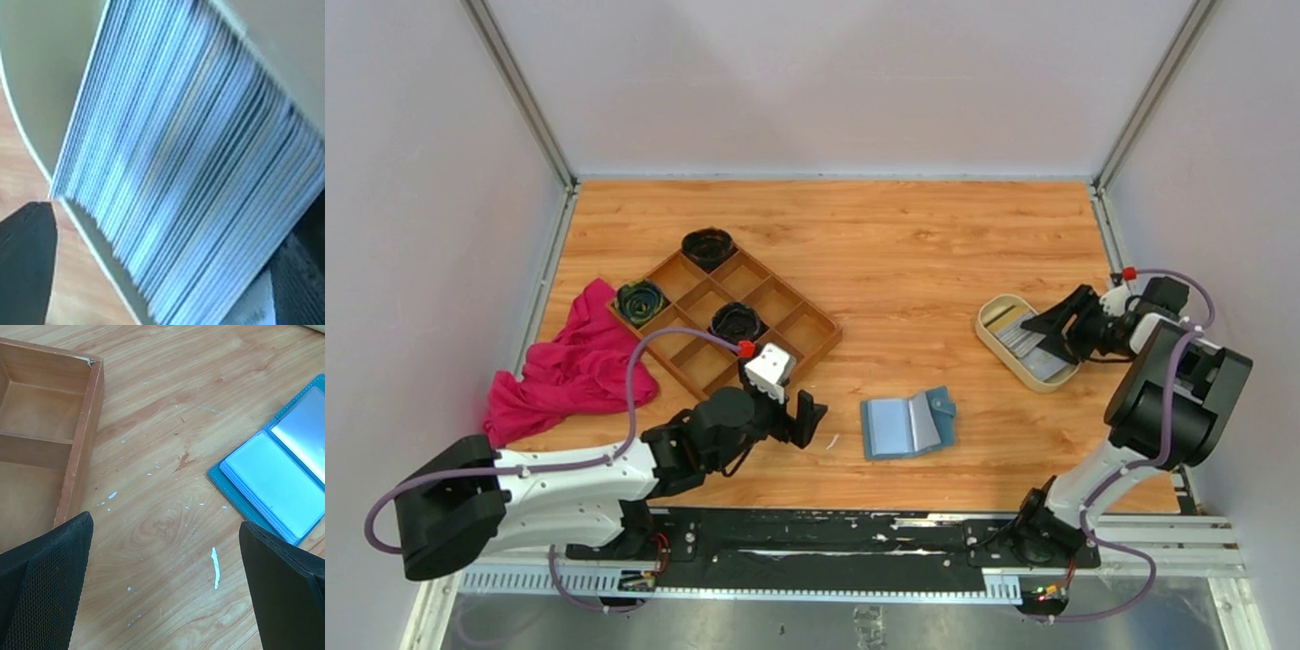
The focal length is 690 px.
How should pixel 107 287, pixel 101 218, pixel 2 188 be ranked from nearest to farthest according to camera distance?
1. pixel 101 218
2. pixel 107 287
3. pixel 2 188

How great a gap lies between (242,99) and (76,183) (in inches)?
2.92

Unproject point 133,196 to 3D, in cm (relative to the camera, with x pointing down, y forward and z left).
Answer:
(0.8, 17.2, 0.7)

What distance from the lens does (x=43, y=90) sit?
0.21 m

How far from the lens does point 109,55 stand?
0.538 ft

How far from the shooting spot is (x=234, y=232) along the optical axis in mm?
145

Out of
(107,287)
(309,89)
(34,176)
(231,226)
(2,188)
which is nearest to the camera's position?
(309,89)

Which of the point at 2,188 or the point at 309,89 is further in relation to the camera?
the point at 2,188

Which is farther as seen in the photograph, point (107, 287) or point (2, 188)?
point (2, 188)

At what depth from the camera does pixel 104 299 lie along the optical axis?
31.6 centimetres

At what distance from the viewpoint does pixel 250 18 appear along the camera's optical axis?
117mm

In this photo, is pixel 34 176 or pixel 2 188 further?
pixel 2 188

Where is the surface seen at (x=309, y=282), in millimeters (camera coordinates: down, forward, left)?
(18, 102, -22)

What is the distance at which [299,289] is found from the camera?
4.27 inches

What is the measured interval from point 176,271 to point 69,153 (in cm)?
4.7

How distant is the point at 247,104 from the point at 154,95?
3.0 cm

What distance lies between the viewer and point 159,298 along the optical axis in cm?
17.7

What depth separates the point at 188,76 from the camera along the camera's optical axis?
0.470ft

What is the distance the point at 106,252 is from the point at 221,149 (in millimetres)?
64

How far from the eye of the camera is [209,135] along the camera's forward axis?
0.14m

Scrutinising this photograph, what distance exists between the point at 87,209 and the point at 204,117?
6.3 cm

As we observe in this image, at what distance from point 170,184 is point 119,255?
37 mm

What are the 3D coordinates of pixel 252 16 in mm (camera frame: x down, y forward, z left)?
(-25, 118, -16)
